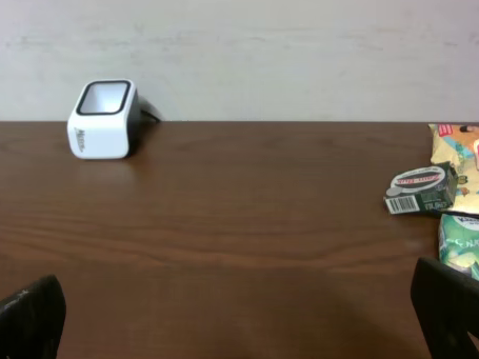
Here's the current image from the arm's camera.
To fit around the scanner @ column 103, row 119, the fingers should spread 9.9 centimeters.
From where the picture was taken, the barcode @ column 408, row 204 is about 35.8 centimeters away.
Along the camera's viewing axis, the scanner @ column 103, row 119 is 47.5 centimeters out.
